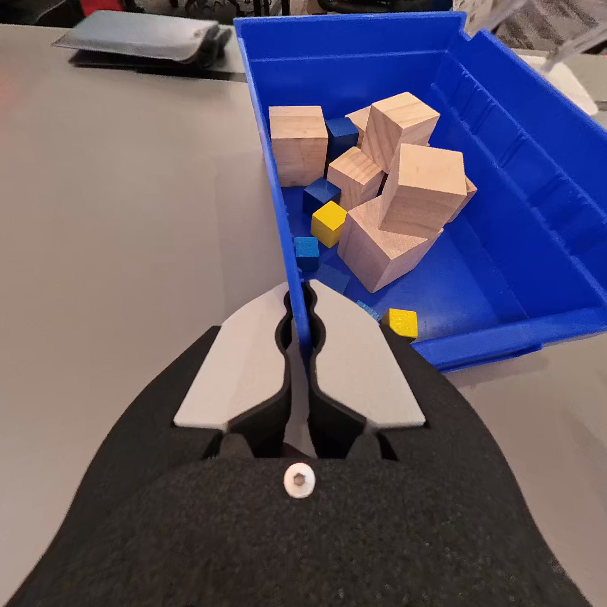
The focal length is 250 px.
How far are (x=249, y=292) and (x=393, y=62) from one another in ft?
0.878

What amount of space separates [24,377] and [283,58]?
33.4 cm

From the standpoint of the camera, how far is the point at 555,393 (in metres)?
0.185

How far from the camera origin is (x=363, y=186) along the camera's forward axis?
0.712ft

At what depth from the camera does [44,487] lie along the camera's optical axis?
0.499 feet

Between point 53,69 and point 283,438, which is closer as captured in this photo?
point 283,438

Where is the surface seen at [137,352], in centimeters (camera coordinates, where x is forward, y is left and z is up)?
(18.9, 12.3, -3.6)

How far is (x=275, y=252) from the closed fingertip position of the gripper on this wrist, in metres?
0.100

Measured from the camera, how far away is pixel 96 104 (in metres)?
0.324

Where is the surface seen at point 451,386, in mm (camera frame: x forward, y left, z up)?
(72, -42, -23)

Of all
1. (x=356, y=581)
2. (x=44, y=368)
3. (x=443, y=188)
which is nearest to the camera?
(x=356, y=581)

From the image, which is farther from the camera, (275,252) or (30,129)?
(30,129)

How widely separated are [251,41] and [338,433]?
30.7 cm

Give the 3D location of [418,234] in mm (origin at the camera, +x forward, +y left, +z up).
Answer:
(180, -82, 49)

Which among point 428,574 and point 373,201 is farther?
point 373,201

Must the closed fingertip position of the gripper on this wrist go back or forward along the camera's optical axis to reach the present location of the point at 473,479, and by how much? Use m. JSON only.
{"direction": "back", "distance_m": 0.091}

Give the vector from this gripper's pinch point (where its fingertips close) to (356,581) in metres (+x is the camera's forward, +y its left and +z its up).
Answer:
(-0.105, -0.009, -0.051)

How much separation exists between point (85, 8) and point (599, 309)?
8.556ft

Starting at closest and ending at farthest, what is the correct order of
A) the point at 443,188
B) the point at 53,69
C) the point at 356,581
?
1. the point at 356,581
2. the point at 443,188
3. the point at 53,69

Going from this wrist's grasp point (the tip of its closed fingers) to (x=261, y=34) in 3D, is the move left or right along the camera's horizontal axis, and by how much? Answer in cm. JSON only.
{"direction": "left", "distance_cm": 3.4}

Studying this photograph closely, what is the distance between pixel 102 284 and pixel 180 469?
0.727 feet

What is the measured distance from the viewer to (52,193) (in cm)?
25.5

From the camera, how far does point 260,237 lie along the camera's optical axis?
0.240m

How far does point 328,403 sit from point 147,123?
39.7 cm

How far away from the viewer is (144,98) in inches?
13.09

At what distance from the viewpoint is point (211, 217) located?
24.9 centimetres

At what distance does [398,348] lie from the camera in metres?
0.085
